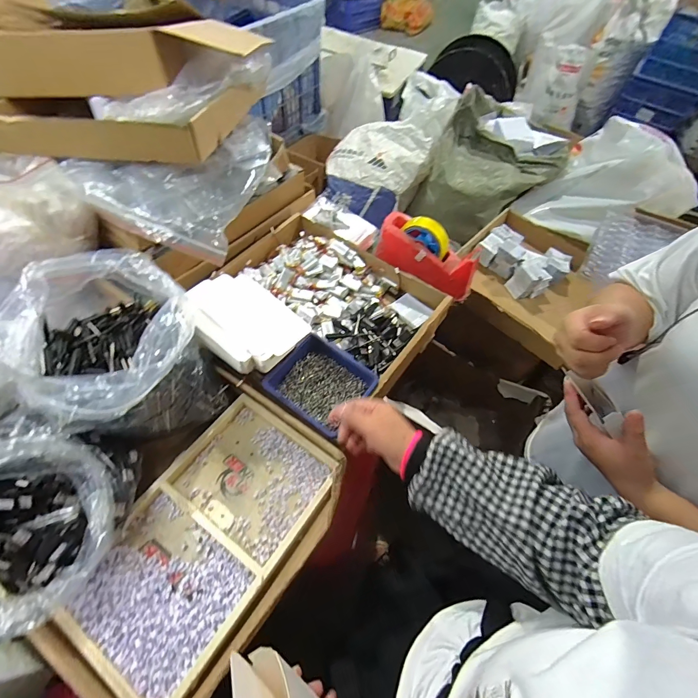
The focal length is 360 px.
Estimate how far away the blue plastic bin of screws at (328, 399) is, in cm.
55.9
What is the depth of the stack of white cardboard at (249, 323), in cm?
53.5
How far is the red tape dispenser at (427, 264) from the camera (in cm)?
68.8
